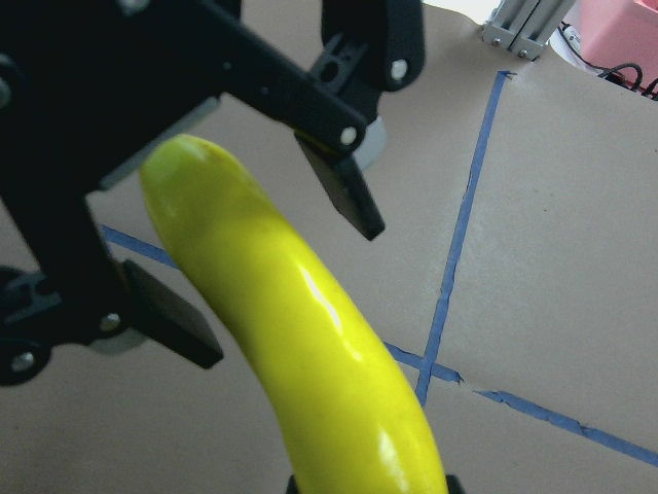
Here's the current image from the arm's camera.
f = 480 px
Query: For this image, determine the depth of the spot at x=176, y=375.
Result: approx. 32 cm
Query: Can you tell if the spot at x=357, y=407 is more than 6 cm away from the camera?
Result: yes
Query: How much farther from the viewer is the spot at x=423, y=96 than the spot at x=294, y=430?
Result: approx. 36 cm
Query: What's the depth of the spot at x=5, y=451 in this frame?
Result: approx. 29 cm
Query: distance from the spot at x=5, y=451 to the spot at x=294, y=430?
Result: approx. 26 cm
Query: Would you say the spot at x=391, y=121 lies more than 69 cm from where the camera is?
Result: no
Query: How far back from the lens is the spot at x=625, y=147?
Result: approx. 50 cm
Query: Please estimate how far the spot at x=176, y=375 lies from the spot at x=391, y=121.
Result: approx. 30 cm
